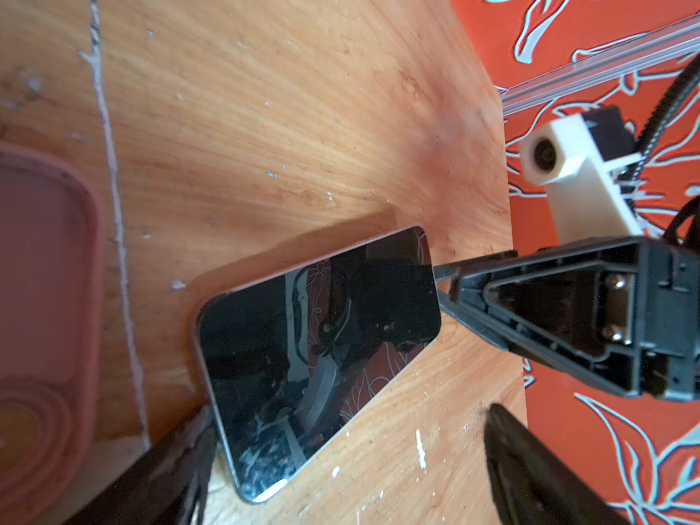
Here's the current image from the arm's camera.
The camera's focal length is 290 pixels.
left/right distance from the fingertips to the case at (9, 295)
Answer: My estimate is 75 mm left.
